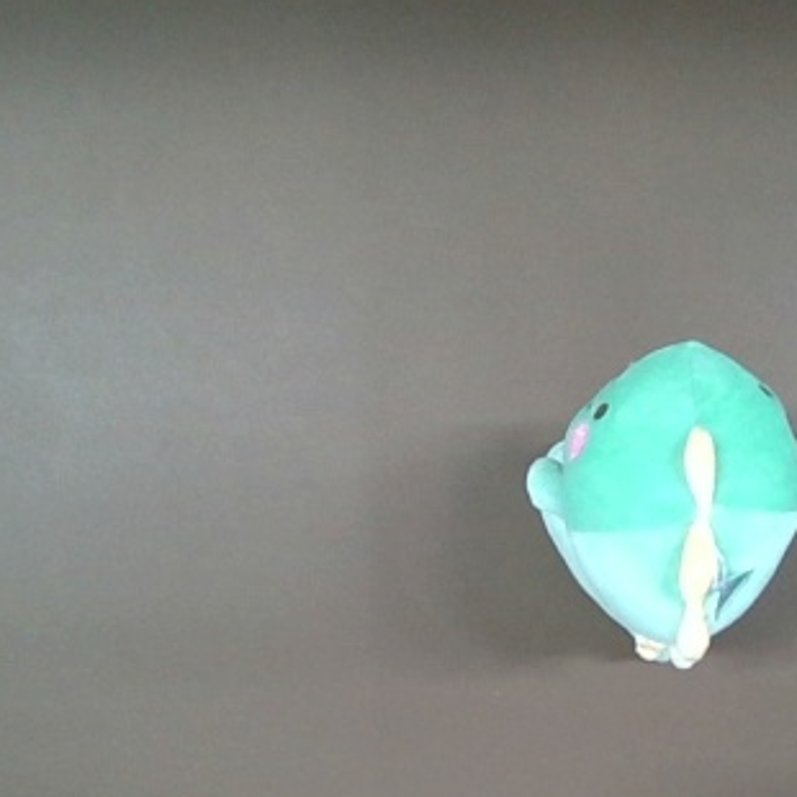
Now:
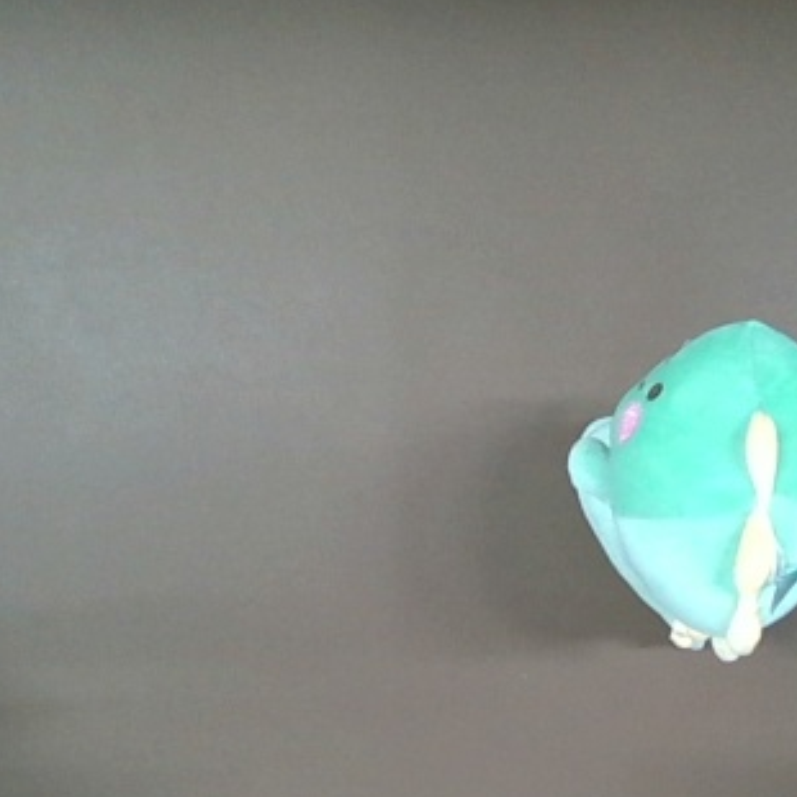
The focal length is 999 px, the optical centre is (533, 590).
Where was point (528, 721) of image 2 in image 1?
[502, 736]
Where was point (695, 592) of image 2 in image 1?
[644, 601]
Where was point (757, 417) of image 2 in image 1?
[695, 432]
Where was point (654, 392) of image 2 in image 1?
[600, 411]
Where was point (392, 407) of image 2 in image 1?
[361, 435]
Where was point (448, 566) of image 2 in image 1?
[420, 587]
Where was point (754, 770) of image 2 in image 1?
[724, 778]
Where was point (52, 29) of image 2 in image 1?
[31, 86]
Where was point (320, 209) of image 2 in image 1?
[288, 248]
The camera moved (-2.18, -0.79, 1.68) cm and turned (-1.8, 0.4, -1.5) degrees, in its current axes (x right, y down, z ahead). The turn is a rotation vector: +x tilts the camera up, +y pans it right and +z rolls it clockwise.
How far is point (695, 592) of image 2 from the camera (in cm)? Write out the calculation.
Same point in image 1: (644, 601)
Lens distortion: small
Without the rotation = (644, 601) rotated by (1.8, -0.4, 1.5) degrees = (637, 572)
Shift in x = 637 - 695 = -58 px
Pixels from centre = 637 - 533 = 104 px
Depth = (focal length × move right - pixels from centre × move ahead) / shift = (999 × (-2.18) - 104 × 1.68) / (-58) = (-2177.82 - 174.72) / (-58) = -2352.54 / (-58) = 40.6 cm
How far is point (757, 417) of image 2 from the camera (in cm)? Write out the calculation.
Same point in image 1: (695, 432)
Lens distortion: small
Without the rotation = (695, 432) rotated by (1.8, -0.4, 1.5) degrees = (693, 404)
Shift in x = 693 - 757 = -64 px
Pixels from centre = 693 - 533 = 160 px
Depth = (focal length × move right - pixels from centre × move ahead) / shift = (999 × (-2.18) - 160 × 1.68) / (-64) = (-2177.82 - 268.8) / (-64) = -2446.62 / (-64) = 38.2 cm
